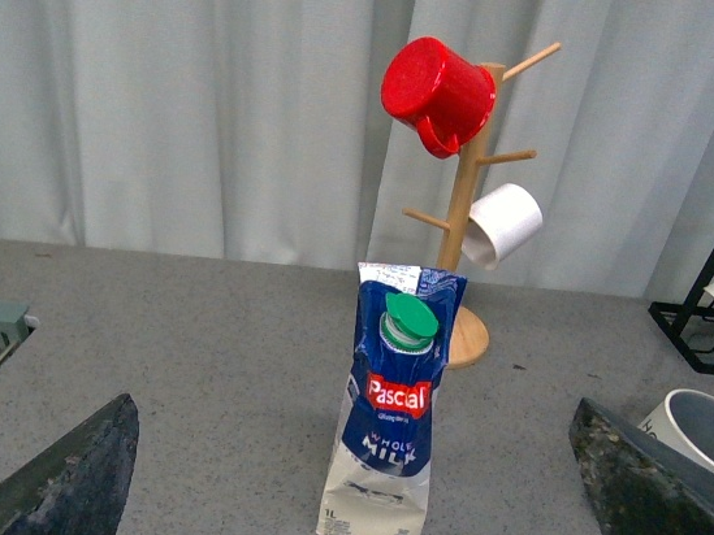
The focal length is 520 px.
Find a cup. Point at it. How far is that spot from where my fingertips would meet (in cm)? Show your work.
Where the fingertips would meet: at (354, 413), depth ≈ 10.2 cm
Cup: at (435, 91), depth ≈ 39.2 cm
Ahead = object depth - fingertip depth = 39.2 - 10.2 = 29.0 cm
Right of the fingertips ≈ 9.1 cm
Down from the fingertips ≈ -19.2 cm
Straight-line distance = √(ahead² + right² + down²) = √(29.0² + 9.1² + (-19.2)²) = 36.0 cm
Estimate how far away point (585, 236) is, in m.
0.668
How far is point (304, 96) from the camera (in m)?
0.598
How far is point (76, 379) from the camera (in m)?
0.511
